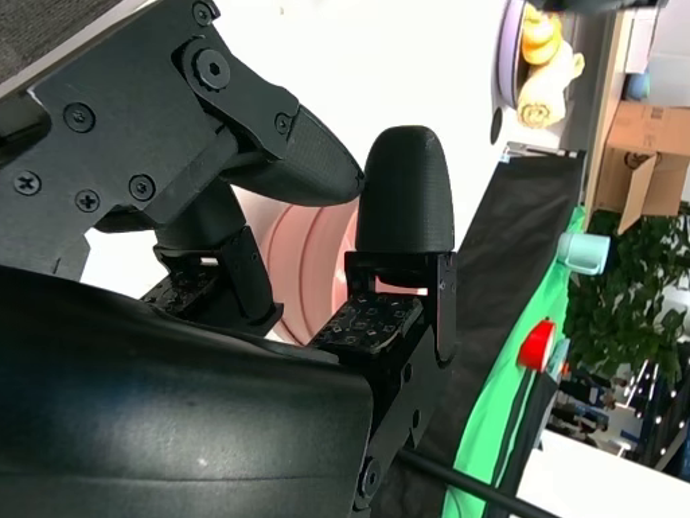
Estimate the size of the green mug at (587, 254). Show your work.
Physical span ~ 9.5 cm
Edge pixels: (559, 248), (607, 258)
Span in pixels = sqrt((607 - 559)**2 + (258 - 248)**2) = 49 px
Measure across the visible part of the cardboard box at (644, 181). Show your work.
Physical span ~ 44.8 cm
Edge pixels: (634, 222), (663, 106)
Span in pixels = sqrt((663 - 634)**2 + (222 - 106)**2) = 120 px
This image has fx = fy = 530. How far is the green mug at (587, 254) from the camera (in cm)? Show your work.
Depth = focal length * physical span / span in pixels = 530 * 9.5 / 49 = 102.8 cm
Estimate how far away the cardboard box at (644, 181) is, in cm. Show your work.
Depth = focal length * physical span / span in pixels = 530 * 44.8 / 120 = 197.9 cm
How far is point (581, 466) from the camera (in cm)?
194.8
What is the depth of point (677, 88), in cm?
197.5
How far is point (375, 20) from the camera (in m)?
0.426
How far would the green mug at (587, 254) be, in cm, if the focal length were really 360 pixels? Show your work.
Depth = focal length * physical span / span in pixels = 360 * 9.5 / 49 = 69.8 cm
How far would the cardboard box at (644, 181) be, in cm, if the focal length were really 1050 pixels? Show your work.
Depth = focal length * physical span / span in pixels = 1050 * 44.8 / 120 = 392.0 cm
